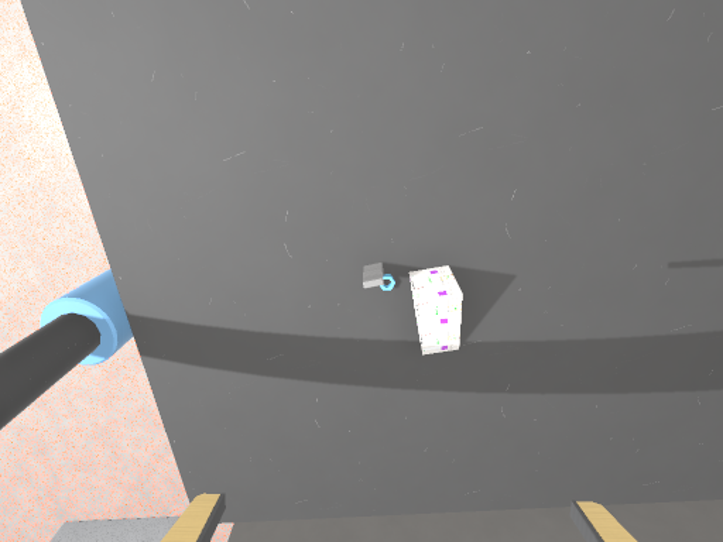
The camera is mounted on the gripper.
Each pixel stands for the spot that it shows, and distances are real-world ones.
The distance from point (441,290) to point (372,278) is 70 mm.
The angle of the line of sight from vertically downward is 21°.
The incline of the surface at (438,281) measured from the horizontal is 90°.
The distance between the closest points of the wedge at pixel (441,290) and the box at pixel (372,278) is 29 mm.
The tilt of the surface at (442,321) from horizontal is 35°.
